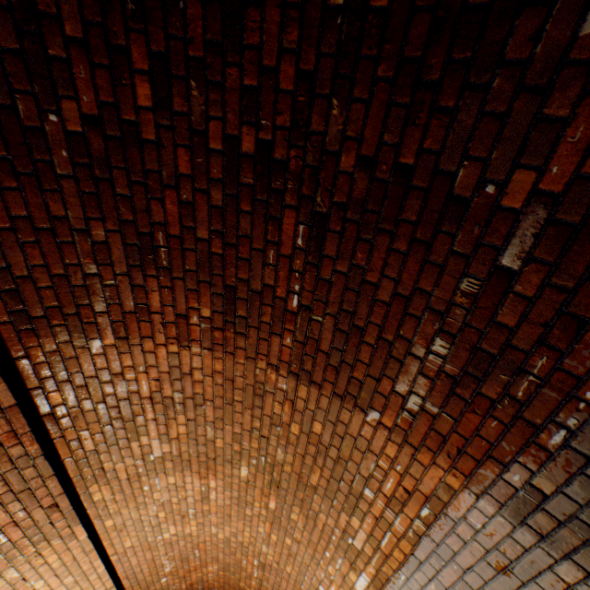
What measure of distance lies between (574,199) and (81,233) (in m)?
2.47

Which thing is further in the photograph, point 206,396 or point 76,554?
point 76,554

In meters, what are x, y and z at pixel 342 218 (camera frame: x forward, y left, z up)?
(1.62, -0.26, 0.42)

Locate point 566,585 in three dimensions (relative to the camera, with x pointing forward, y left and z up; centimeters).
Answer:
(145, -133, -143)

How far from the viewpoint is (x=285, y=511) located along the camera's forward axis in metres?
3.30

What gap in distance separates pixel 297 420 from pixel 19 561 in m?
3.02

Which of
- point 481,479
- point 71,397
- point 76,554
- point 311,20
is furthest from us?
point 76,554

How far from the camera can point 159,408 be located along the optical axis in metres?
2.78

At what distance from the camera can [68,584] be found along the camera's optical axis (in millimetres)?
3404

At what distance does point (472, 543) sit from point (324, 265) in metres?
1.90

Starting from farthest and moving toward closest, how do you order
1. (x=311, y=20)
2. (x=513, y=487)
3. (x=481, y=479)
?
1. (x=481, y=479)
2. (x=513, y=487)
3. (x=311, y=20)

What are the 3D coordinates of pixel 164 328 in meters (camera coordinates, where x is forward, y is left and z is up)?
(2.31, 1.02, -0.26)

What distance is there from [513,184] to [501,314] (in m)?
0.55

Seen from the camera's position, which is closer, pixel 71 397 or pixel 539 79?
pixel 539 79

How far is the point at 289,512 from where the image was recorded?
3254 mm

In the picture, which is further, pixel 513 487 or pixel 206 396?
pixel 206 396

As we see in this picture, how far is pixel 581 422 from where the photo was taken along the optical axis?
1223 millimetres

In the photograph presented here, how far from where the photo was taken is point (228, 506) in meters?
3.71

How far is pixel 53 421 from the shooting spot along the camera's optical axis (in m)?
2.48

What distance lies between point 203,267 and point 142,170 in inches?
26.7

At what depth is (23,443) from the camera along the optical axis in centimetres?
231

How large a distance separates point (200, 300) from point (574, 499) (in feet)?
7.55

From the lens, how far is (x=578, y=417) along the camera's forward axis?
4.01 ft
